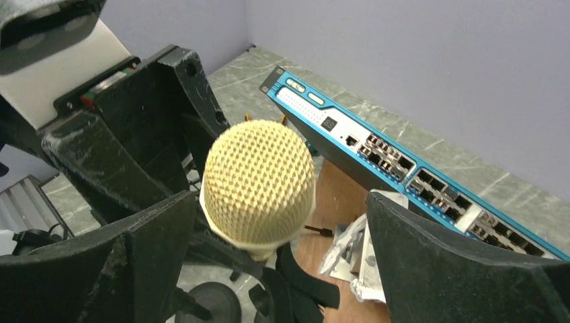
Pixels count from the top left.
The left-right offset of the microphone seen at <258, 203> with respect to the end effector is 0.7 cm left.
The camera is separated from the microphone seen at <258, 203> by 12.0 cm.
